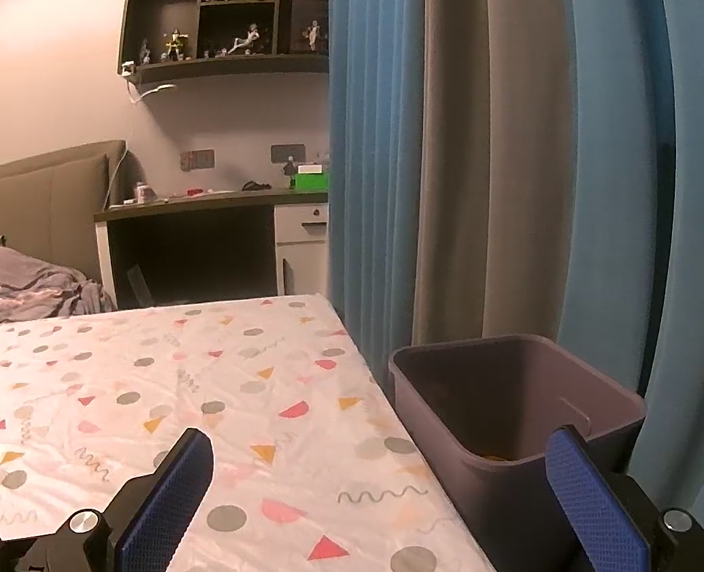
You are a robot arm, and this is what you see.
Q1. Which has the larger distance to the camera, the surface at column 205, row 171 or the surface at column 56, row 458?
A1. surface at column 205, row 171

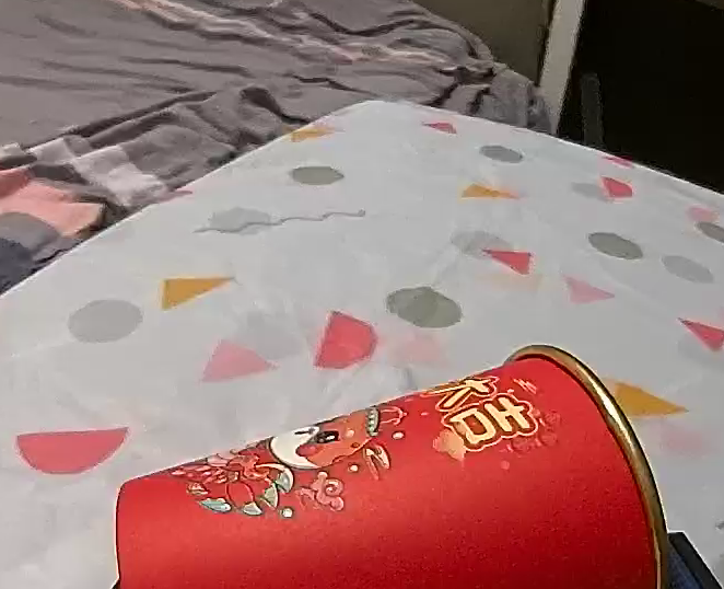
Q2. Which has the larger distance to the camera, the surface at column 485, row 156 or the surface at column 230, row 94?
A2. surface at column 230, row 94

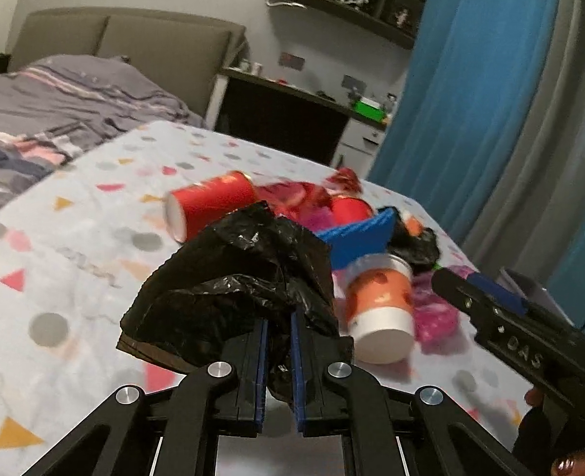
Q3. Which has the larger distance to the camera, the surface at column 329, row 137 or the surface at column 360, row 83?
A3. surface at column 360, row 83

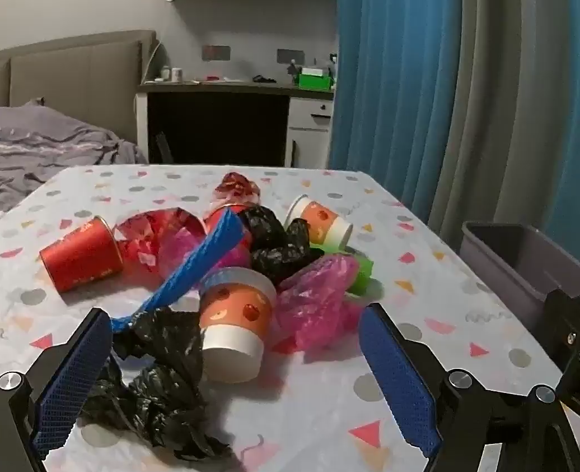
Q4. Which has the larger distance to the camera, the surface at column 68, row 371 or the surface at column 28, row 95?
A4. surface at column 28, row 95

